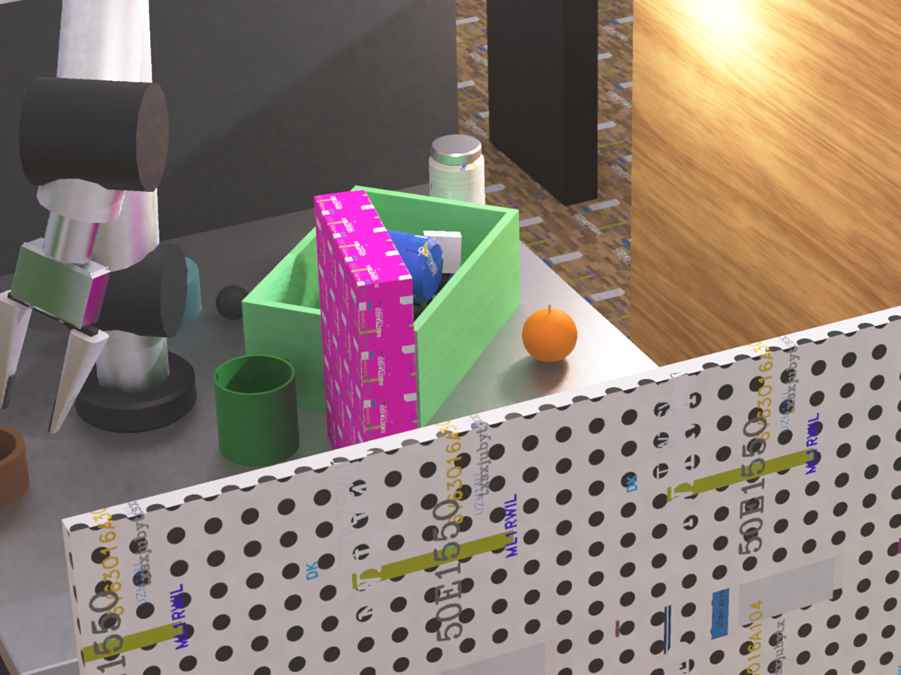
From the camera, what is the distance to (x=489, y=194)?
17.399 feet

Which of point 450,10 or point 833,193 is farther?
point 450,10

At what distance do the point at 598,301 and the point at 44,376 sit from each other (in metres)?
2.249

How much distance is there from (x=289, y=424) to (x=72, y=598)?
68.0 cm

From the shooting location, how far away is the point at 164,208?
3.013 meters

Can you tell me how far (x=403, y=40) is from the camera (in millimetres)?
3051

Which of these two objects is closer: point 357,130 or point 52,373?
point 52,373

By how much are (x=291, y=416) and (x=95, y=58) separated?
478 millimetres

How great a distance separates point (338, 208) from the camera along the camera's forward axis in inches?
96.76

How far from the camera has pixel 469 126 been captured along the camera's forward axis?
5617 millimetres

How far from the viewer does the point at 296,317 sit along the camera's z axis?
2615mm

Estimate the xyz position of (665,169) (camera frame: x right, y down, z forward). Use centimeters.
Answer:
(27.6, -21.7, 321.2)

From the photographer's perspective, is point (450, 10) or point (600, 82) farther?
point (600, 82)

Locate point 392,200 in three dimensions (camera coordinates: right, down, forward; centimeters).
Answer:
(-6.6, -15.6, 285.3)

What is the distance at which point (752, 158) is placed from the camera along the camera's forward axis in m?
2.993

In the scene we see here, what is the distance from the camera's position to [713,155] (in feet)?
10.114

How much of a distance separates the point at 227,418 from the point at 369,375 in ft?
0.816
